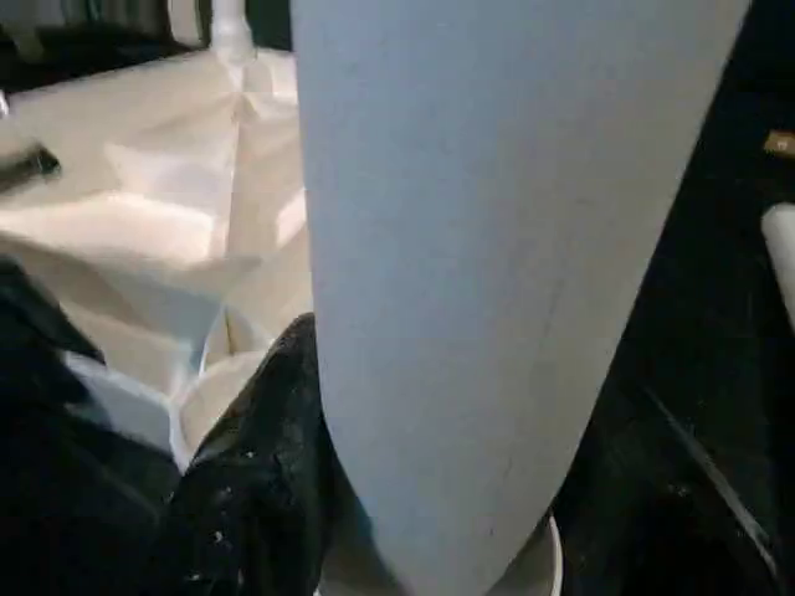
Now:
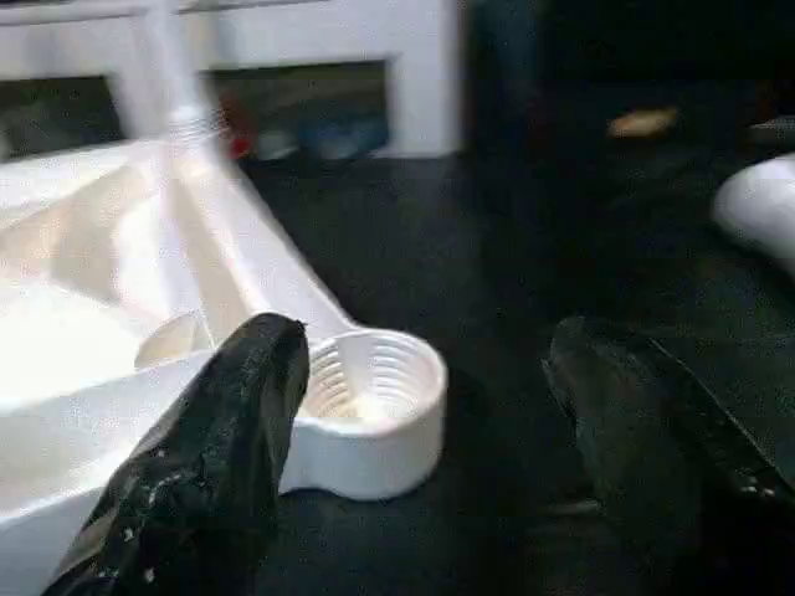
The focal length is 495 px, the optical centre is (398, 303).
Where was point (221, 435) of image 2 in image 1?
on the gripper
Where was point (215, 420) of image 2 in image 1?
on the gripper
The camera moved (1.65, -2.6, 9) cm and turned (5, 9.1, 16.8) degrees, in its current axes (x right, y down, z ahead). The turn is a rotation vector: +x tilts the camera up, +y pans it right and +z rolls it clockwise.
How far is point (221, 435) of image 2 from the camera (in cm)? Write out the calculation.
In image 1: it moves with the camera, so can't triangulate
Depth by eye ≈ 6.4 cm
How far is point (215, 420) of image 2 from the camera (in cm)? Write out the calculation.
In image 1: it moves with the camera, so can't triangulate
Depth by eye ≈ 6.6 cm
